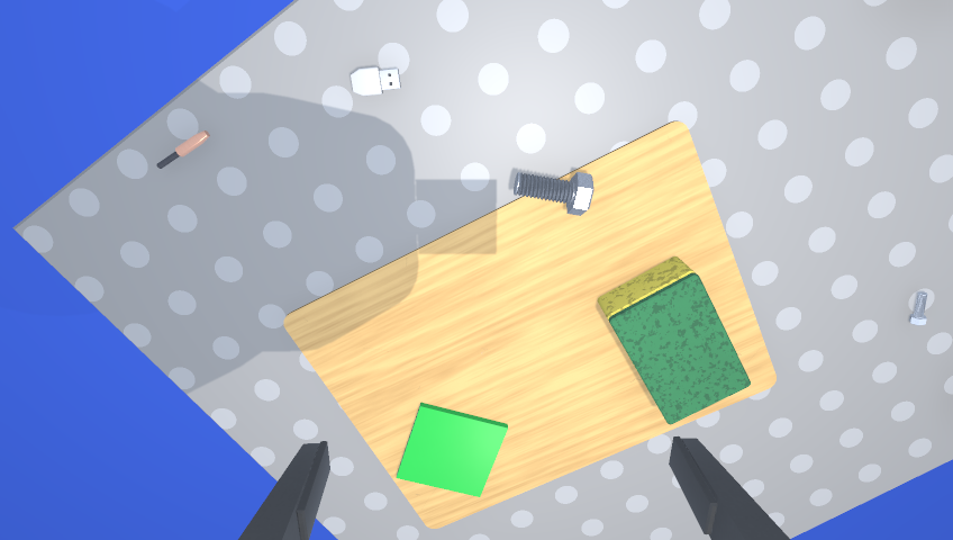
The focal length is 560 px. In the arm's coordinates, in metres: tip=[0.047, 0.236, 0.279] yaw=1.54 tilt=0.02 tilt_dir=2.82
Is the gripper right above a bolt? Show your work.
Bolt: pixel (557, 190)
Where the gripper would land: (472, 197)
Offset right in the image: about 0.056 m
Offset up in the image: about 0.010 m
Image right, in the arm's axes = (cos(yaw), sin(yaw)) = (cos(1.54), sin(1.54)) = (0.031, 1.000)
Image up, in the arm's axes = (-sin(yaw), cos(yaw)) = (-1.000, 0.031)
Move = offset right * image right + offset up * image up = 0.056 * (0.031, 1.000) + 0.010 * (-1.000, 0.031) = (-0.008, 0.056) m
Goal = tip + move = (0.047, 0.236) + (-0.008, 0.056) = (0.039, 0.292) m
Distance to move = sqrt((-0.008)^2 + 0.056^2) = 0.057 m
Lined up (within 0.02 m)? 0.057 >= 0.02, so no
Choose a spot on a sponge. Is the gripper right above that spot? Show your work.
Sponge: pixel (674, 339)
Where the gripper would land: (472, 197)
Offset right in the image: about 0.139 m
Offset up in the image: about -0.090 m
Image right, in the arm's axes = (cos(yaw), sin(yaw)) = (cos(1.54), sin(1.54)) = (0.031, 1.000)
Image up, in the arm's axes = (-sin(yaw), cos(yaw)) = (-1.000, 0.031)
Move = offset right * image right + offset up * image up = 0.139 * (0.031, 1.000) + (-0.090) * (-1.000, 0.031) = (0.094, 0.136) m
Goal = tip + move = (0.047, 0.236) + (0.094, 0.136) = (0.141, 0.372) m
Distance to move = sqrt(0.094^2 + 0.136^2) = 0.165 m
Lined up (within 0.02 m)? 0.165 >= 0.02, so no
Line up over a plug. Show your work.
Plug: pixel (374, 80)
Where the gripper would land: (472, 197)
Offset right in the image: about -0.061 m
Offset up in the image: about 0.077 m
Image right, in the arm's axes = (cos(yaw), sin(yaw)) = (cos(1.54), sin(1.54)) = (0.031, 1.000)
Image up, in the arm's axes = (-sin(yaw), cos(yaw)) = (-1.000, 0.031)
Move = offset right * image right + offset up * image up = -0.061 * (0.031, 1.000) + 0.077 * (-1.000, 0.031) = (-0.079, -0.059) m
Goal = tip + move = (0.047, 0.236) + (-0.079, -0.059) = (-0.032, 0.177) m
Distance to move = sqrt((-0.079)^2 + (-0.059)^2) = 0.099 m
Lined up to begin with (within 0.02 m)? 0.099 >= 0.02, so no
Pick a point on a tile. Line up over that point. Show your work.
Tile: pixel (451, 450)
Where the gripper would land: (472, 197)
Offset right in the image: about -0.017 m
Offset up in the image: about -0.207 m
Image right, in the arm's axes = (cos(yaw), sin(yaw)) = (cos(1.54), sin(1.54)) = (0.031, 1.000)
Image up, in the arm's axes = (-sin(yaw), cos(yaw)) = (-1.000, 0.031)
Move = offset right * image right + offset up * image up = -0.017 * (0.031, 1.000) + (-0.207) * (-1.000, 0.031) = (0.206, -0.023) m
Goal = tip + move = (0.047, 0.236) + (0.206, -0.023) = (0.253, 0.213) m
Distance to move = sqrt(0.206^2 + (-0.023)^2) = 0.207 m
Lined up to begin with (within 0.02 m)? 0.207 >= 0.02, so no
